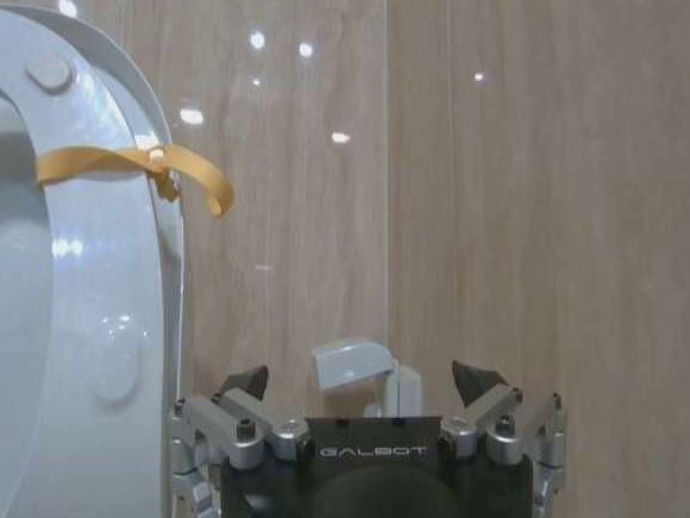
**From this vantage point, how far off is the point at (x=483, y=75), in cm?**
Close to 48.7 centimeters.

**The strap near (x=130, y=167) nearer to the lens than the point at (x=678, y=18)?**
no

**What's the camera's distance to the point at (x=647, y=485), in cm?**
27.5 centimeters or so.

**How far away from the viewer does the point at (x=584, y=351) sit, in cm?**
Roughly 33.1 centimeters.

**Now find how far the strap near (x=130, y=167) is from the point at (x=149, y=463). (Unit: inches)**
About 6.9 inches.

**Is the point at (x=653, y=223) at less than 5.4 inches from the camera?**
no

